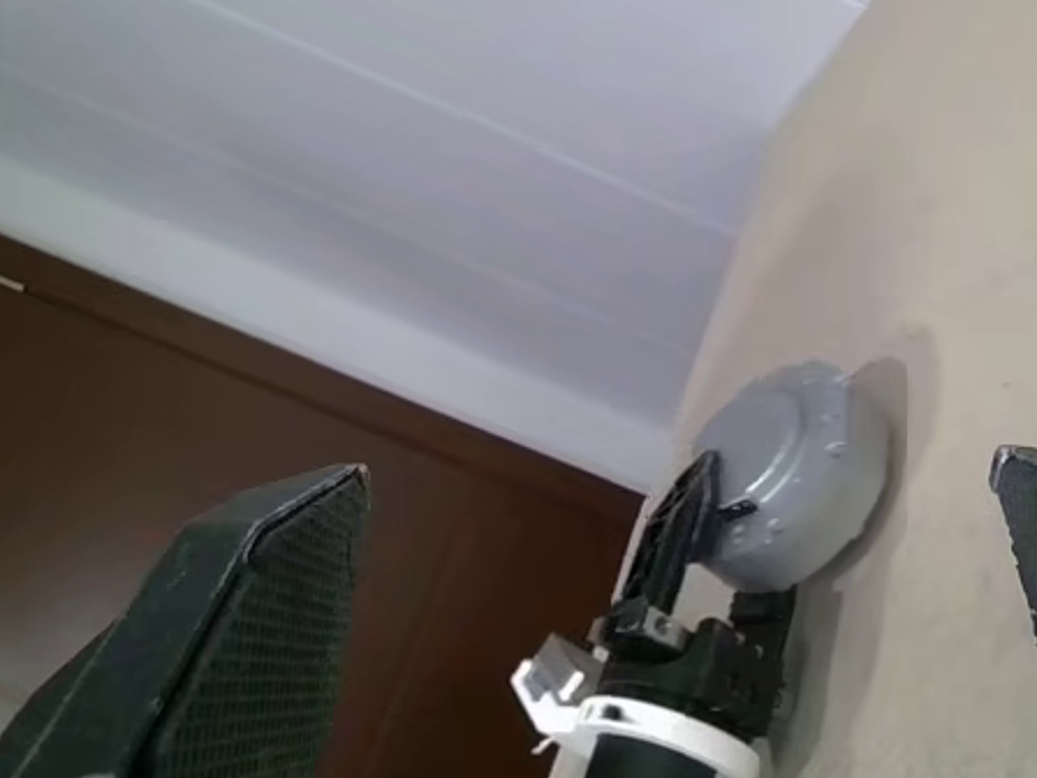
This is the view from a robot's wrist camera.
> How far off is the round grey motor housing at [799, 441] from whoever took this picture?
33.0 centimeters
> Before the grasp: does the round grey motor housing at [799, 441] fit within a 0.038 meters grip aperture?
No
